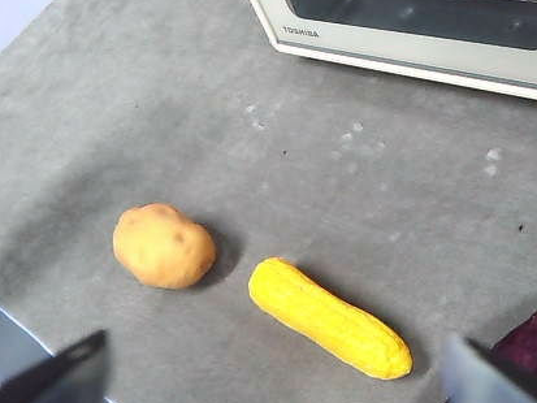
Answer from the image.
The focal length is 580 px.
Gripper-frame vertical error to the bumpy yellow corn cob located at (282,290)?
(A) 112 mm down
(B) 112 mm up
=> A
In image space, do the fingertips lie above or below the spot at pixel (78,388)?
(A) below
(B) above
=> B
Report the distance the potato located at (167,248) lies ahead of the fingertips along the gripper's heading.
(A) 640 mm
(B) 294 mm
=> B
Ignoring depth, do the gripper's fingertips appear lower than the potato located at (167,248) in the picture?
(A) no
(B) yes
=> B
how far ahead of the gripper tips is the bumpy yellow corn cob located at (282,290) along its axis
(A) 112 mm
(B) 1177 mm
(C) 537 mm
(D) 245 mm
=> D
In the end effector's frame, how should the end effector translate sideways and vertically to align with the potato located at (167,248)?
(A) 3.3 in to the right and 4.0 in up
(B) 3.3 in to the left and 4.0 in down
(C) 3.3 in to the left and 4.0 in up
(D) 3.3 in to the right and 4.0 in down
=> B
